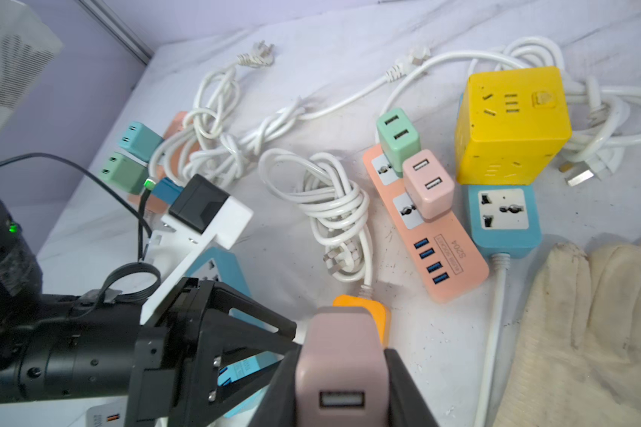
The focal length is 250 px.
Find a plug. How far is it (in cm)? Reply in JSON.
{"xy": [428, 181], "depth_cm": 19.3}
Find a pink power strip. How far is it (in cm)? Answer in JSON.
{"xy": [448, 260], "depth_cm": 21.2}
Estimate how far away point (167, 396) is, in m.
0.143
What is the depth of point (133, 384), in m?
0.135
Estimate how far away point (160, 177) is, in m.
0.341
